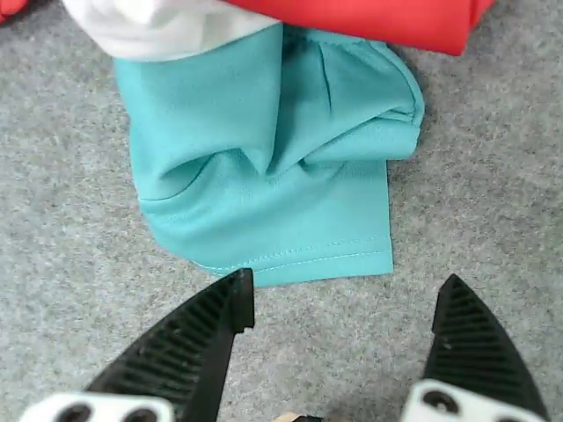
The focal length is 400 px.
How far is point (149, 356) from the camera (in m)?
0.088
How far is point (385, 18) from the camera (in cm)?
10.5
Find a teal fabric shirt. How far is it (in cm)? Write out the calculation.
Position in the image: (265, 135)
Edge pixels: (133, 169), (416, 139)
Apparent span = sqrt((416 - 133)^2 + (169 - 139)^2) = 285 px
True span: about 10.7 cm
Distance = focal length * true span / apparent span = 400 * 10.7 / 285 = 15.0 cm
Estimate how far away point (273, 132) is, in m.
0.141
